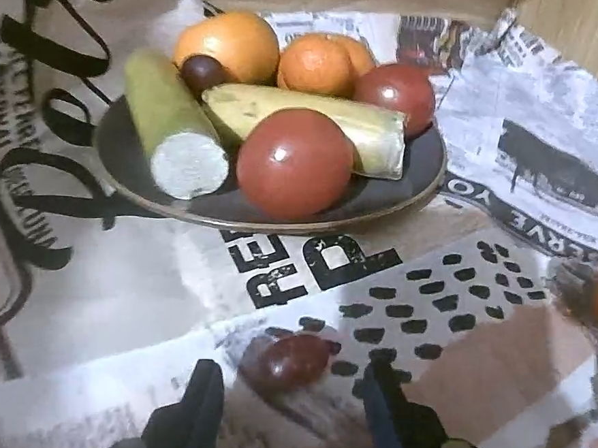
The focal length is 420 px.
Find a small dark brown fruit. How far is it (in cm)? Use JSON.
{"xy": [285, 364], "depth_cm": 14.0}
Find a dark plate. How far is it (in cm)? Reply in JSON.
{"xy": [368, 198], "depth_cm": 18.9}
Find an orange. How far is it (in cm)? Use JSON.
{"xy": [240, 41], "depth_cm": 21.7}
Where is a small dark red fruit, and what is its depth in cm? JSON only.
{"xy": [398, 87], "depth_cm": 20.8}
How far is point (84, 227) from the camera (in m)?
0.182
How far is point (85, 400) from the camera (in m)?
0.132
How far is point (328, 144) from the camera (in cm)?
16.0
